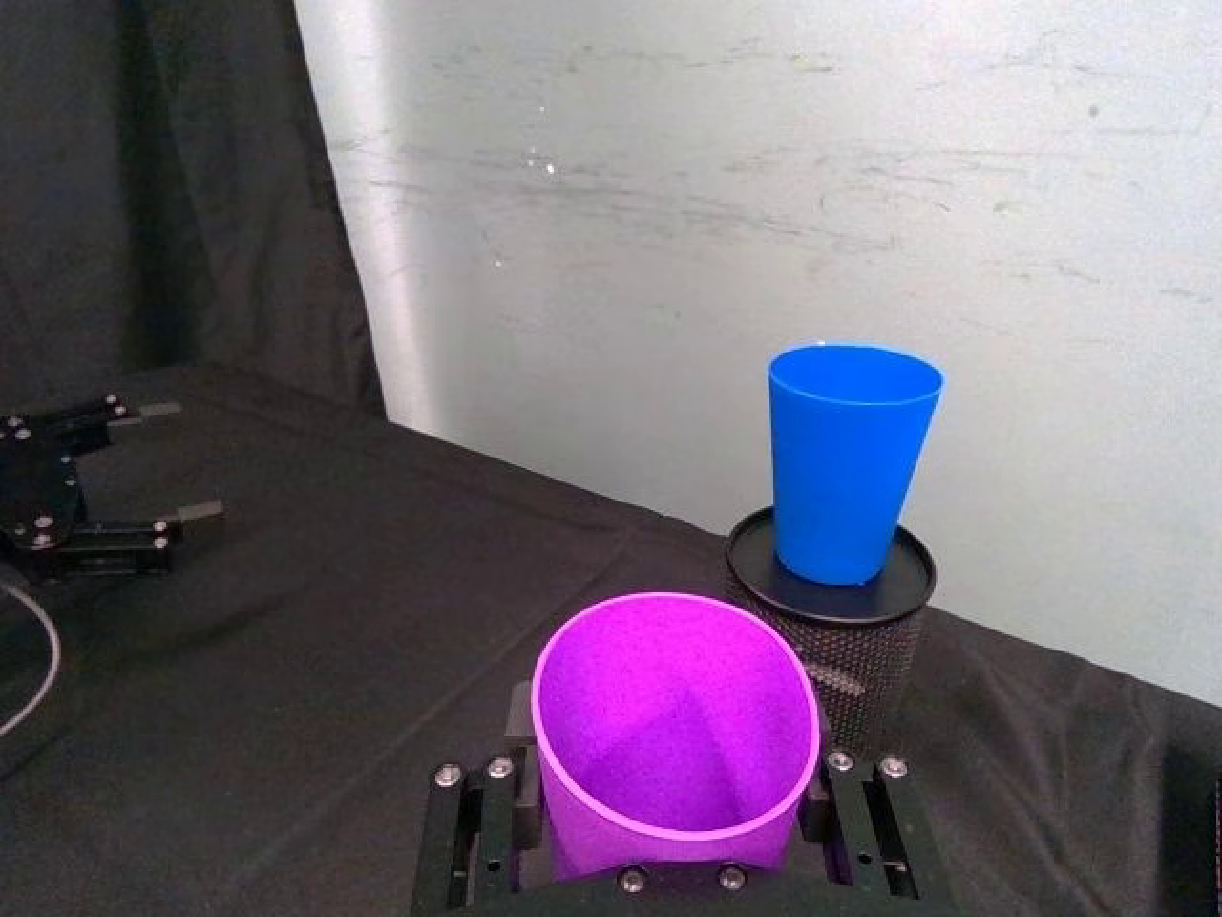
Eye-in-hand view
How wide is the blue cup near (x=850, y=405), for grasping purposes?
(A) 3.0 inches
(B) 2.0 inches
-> (B) 2.0 inches
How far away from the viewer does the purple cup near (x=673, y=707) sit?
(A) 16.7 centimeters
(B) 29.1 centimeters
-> (A) 16.7 centimeters
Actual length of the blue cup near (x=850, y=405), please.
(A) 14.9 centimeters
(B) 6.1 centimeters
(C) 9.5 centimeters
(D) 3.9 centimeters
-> (C) 9.5 centimeters
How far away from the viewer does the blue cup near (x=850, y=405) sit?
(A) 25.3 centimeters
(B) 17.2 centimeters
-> (A) 25.3 centimeters
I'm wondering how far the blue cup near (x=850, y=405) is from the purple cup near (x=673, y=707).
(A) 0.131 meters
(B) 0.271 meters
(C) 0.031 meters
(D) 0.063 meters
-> (A) 0.131 meters
